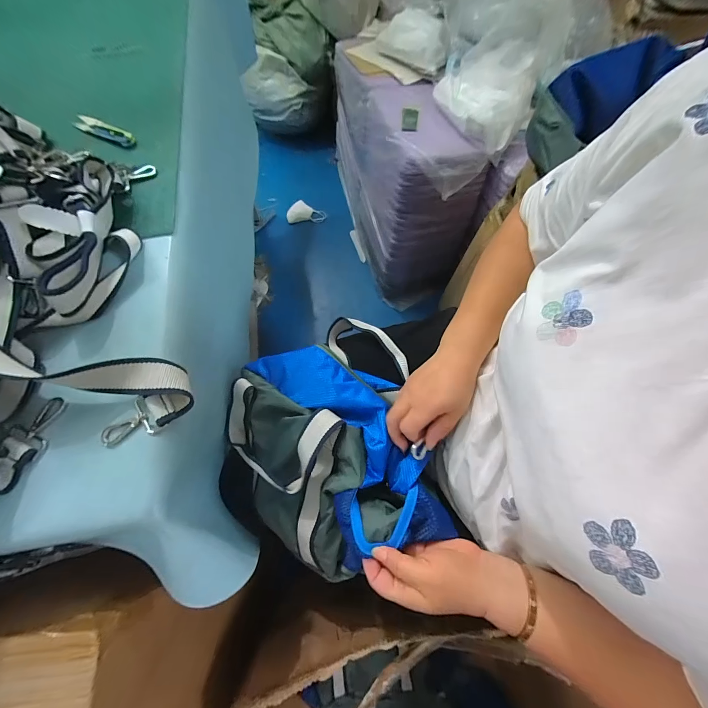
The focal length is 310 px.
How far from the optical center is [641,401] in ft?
0.59

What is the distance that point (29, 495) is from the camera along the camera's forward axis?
28.8cm

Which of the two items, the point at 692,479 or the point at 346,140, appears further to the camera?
the point at 346,140

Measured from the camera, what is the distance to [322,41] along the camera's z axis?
44.73 inches

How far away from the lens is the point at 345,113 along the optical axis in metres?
1.00

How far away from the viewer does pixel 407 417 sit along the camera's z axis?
0.36 meters

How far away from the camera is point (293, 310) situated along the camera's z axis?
45.78 inches

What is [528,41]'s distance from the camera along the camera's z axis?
74.1cm

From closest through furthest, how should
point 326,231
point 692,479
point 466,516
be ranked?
point 692,479 < point 466,516 < point 326,231

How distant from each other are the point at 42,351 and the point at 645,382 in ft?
1.77

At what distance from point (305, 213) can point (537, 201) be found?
115.1 cm

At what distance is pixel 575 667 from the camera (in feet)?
0.86

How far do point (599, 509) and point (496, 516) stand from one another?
154 millimetres

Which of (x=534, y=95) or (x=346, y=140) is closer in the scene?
(x=534, y=95)

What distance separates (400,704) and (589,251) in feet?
3.42

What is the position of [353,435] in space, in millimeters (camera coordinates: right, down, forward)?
(0, 102, 386)

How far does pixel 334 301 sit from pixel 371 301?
14.3 centimetres

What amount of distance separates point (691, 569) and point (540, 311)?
0.16m

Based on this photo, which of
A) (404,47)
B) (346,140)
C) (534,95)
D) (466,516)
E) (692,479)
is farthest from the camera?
(346,140)

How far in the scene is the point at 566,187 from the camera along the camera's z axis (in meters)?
0.29

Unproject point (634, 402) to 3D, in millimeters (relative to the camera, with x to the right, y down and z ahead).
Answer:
(166, 29, 183)

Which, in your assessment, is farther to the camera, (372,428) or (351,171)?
(351,171)

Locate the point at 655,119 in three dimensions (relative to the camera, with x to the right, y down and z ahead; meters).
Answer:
(0.191, -0.149, 0.197)
